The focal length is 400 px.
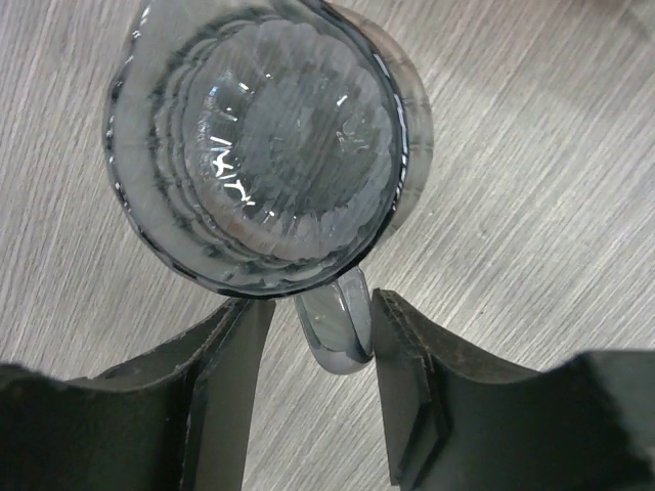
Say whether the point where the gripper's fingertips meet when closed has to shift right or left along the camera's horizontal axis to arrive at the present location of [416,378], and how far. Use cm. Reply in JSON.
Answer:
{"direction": "right", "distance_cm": 2.1}

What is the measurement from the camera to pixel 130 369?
74mm

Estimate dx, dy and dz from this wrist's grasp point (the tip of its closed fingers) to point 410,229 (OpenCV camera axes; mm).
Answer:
(43, -27, 45)

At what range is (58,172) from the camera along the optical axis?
0.667ft

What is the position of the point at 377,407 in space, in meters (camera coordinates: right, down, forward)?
(0.027, 0.089, 0.223)

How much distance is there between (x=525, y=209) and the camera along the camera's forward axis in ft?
0.61

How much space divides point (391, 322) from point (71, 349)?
0.697 feet

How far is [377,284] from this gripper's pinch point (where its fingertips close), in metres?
0.06

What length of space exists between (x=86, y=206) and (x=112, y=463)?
0.19 metres

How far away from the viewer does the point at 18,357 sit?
0.24 meters

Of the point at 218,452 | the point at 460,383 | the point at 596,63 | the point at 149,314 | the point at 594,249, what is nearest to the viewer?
the point at 460,383

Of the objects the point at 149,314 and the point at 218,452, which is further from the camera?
the point at 149,314

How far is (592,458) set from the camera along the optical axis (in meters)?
0.04

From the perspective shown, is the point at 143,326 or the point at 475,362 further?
the point at 143,326

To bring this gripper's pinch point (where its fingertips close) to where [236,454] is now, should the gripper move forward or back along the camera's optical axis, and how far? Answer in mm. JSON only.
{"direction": "back", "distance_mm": 44}

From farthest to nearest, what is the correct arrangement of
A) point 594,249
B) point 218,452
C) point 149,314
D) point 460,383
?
point 149,314 → point 594,249 → point 218,452 → point 460,383

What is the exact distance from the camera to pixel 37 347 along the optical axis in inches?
9.23

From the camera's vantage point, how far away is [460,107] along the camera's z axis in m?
0.18

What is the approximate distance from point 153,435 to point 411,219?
0.16 meters

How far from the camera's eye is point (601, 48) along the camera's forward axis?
166 mm

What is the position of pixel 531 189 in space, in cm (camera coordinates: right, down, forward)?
(9.3, -2.7, 18.4)

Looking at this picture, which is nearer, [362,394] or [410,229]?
[410,229]

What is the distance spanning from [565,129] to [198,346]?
175 mm

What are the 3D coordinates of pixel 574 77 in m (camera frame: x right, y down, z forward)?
(0.105, -0.073, 0.169)

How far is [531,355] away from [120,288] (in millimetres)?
222

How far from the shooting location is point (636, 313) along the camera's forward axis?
0.639 feet

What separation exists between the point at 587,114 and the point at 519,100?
30mm
